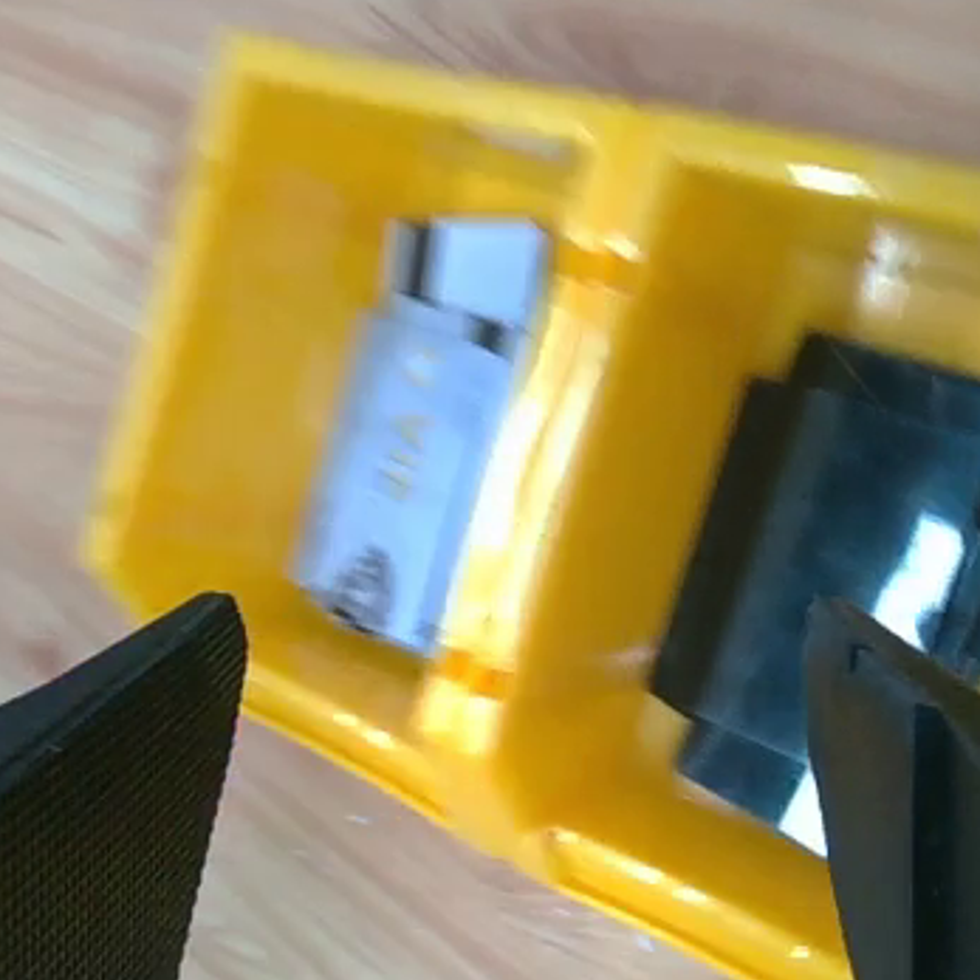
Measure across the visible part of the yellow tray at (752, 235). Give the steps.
Actual size ≈ 17.5 cm
Edge pixels: (566, 887), (759, 129)
Apparent size = √((759 − 566)² + (887 − 129)²) = 782 px
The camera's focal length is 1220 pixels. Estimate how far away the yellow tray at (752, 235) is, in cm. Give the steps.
Depth = focal length × actual size / apparent size = 1220 × 17.5 / 782 = 27.3 cm
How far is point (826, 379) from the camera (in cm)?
29.5
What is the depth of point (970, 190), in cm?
21.7
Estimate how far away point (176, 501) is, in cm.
32.2
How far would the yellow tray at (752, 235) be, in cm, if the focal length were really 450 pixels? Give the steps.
Depth = focal length × actual size / apparent size = 450 × 17.5 / 782 = 10.1 cm
